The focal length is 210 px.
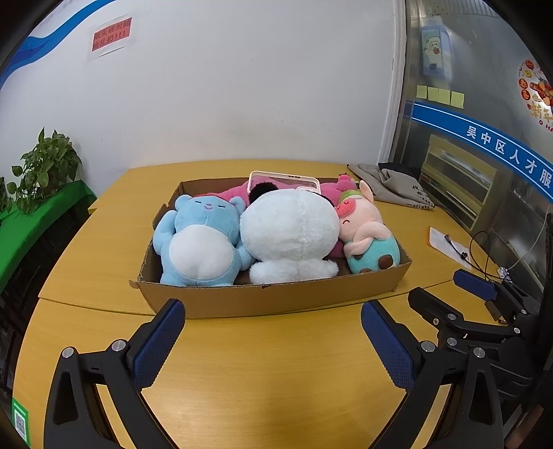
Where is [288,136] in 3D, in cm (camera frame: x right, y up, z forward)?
(7.1, 46.7, 90.0)

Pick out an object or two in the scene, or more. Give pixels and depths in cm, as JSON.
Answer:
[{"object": "teal outfit", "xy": [375, 252], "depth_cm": 32.4}]

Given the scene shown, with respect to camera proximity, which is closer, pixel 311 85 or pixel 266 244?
pixel 266 244

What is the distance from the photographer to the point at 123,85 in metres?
0.583

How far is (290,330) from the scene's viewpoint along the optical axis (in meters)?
0.303

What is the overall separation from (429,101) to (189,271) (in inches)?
47.75

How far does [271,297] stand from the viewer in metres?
0.288

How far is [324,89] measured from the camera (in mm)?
767

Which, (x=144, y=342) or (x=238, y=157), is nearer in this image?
(x=144, y=342)

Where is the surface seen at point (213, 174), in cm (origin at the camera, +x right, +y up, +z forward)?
(-23.2, 24.5, 76.9)

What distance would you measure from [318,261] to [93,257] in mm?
505

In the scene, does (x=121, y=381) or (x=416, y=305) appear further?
(x=416, y=305)

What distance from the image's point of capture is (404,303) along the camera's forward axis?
1.133 feet

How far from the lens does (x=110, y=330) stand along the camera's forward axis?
0.253m

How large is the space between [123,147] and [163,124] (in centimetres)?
24.6

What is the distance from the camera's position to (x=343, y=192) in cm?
41.4

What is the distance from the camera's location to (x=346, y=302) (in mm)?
348

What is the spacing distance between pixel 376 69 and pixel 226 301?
45.83 inches
